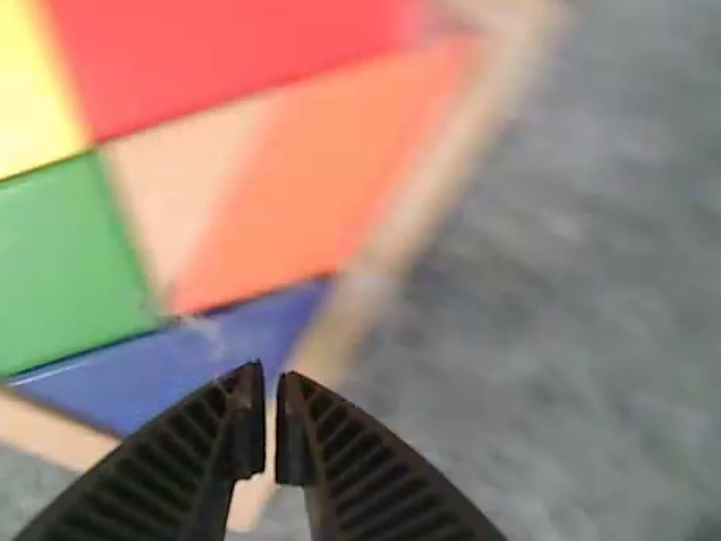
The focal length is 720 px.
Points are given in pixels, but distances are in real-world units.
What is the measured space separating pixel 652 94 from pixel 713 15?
0.69 inches

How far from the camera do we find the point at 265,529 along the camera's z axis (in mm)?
161

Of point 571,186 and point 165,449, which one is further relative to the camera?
point 571,186

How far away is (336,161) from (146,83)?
0.036 metres

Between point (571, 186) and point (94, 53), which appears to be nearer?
point (94, 53)

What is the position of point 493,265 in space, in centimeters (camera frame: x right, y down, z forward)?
(2.7, -0.1, 15.1)

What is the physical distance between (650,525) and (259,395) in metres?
0.106

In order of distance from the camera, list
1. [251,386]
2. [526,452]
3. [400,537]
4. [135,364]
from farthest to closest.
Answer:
[526,452] → [135,364] → [251,386] → [400,537]

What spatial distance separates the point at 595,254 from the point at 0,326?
0.395ft

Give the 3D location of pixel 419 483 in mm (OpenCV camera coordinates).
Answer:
(8, 29, 99)

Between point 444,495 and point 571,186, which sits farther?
point 571,186

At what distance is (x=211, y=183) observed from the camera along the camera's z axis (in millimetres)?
131

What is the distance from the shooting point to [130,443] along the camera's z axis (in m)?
0.100

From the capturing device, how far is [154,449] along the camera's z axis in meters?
0.099

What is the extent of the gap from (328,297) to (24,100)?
0.066 metres

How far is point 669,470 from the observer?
0.556 feet

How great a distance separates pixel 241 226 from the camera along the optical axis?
5.33 inches

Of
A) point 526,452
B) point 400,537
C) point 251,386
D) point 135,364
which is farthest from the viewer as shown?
point 526,452

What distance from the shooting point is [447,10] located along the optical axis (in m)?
0.126

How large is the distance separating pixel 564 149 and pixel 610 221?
0.72 inches

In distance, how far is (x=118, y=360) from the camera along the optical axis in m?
0.141

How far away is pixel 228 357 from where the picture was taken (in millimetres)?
143

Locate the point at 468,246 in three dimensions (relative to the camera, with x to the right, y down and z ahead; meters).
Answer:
(0.022, -0.005, 0.149)
